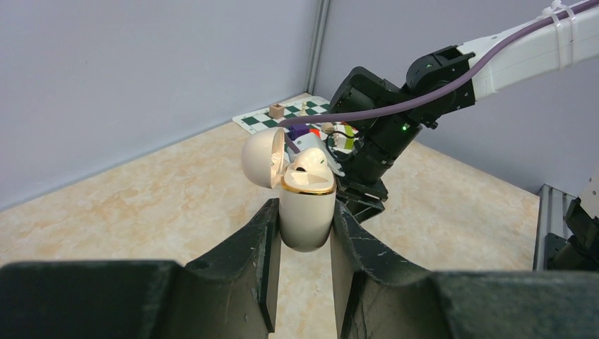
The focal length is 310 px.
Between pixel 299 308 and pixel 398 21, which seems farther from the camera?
pixel 398 21

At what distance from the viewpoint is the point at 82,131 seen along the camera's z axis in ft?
1.749

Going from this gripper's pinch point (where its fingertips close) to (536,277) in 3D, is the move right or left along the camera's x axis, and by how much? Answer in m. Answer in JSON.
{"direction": "right", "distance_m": 0.025}

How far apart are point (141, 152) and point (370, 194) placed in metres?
0.484

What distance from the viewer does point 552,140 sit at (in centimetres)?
71.8

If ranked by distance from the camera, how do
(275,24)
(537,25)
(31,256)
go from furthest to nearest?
(275,24) > (31,256) > (537,25)

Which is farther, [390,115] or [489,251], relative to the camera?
[489,251]

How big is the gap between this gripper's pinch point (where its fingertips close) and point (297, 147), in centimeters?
28.1

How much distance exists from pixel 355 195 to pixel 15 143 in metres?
0.523

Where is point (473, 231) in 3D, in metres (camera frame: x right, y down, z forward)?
(0.329, 0.120, 0.589)

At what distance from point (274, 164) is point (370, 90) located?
29.5 cm

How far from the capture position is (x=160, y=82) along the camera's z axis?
610 mm

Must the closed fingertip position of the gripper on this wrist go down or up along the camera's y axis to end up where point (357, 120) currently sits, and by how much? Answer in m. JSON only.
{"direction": "up", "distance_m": 0.084}

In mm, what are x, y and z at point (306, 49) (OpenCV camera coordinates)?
(6, -376, 951)

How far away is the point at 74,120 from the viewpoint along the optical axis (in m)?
0.514

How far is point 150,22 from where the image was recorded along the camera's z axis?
1.774 ft

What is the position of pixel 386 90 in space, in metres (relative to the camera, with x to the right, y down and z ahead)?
(0.101, -0.098, 0.374)

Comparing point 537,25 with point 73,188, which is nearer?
point 537,25

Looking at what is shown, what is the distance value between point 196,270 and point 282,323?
14.37 inches

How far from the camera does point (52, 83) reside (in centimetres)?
46.6

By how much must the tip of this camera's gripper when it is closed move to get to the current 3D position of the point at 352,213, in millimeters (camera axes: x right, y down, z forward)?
(76, 50, 334)

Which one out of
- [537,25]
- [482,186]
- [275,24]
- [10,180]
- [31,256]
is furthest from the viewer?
[275,24]

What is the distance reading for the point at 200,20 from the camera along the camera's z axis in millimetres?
617

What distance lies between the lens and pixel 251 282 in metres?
0.070

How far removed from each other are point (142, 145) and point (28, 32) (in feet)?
0.863

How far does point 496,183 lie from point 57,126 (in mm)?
917

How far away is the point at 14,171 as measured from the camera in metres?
0.479
